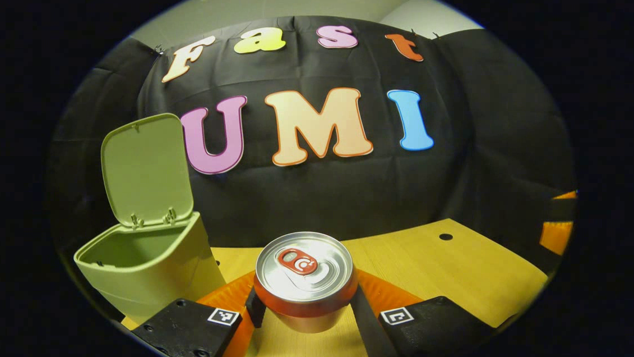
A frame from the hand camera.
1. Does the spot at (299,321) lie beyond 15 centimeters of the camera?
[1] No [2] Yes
1
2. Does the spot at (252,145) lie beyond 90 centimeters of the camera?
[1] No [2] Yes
1
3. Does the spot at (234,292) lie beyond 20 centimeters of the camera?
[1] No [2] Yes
1
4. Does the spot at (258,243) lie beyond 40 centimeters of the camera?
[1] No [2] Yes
2
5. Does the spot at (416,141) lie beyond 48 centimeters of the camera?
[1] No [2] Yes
2
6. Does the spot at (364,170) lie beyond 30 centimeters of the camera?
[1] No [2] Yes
2
